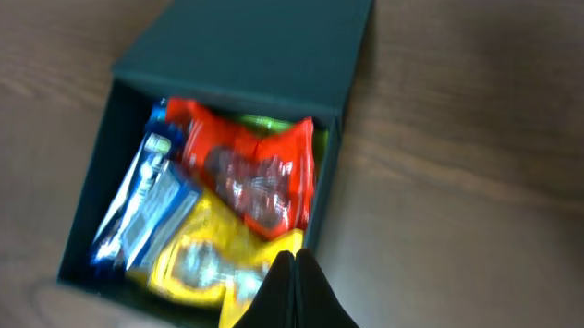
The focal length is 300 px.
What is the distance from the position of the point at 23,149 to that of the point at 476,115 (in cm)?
50.5

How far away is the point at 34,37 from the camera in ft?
1.237

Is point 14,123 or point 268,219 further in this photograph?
point 14,123

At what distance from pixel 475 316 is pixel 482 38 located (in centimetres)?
25.2

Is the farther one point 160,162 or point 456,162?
point 456,162

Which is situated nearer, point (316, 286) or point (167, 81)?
point (316, 286)

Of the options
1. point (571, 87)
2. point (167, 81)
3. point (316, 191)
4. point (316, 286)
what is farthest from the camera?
point (571, 87)

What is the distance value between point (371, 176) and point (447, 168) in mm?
68

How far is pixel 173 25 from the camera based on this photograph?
0.924 ft

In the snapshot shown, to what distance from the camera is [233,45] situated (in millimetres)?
259

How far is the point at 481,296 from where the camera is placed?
10.10 inches

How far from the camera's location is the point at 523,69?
272 mm

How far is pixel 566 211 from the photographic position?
0.253m

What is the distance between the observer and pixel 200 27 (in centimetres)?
27.7

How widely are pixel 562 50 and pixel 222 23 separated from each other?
309mm

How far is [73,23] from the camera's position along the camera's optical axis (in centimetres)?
36.9

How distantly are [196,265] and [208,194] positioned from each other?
0.056 metres

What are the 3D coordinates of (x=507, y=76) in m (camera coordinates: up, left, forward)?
(0.081, -0.198, 0.274)

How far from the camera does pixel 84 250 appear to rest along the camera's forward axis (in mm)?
259

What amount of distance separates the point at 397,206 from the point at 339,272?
3.21 inches

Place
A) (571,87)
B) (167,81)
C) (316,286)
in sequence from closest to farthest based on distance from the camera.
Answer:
(316,286) → (167,81) → (571,87)

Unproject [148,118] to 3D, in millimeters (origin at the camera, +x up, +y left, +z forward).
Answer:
(45, 144, 298)

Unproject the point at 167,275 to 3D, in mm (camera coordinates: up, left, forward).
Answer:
(-84, 93, 223)
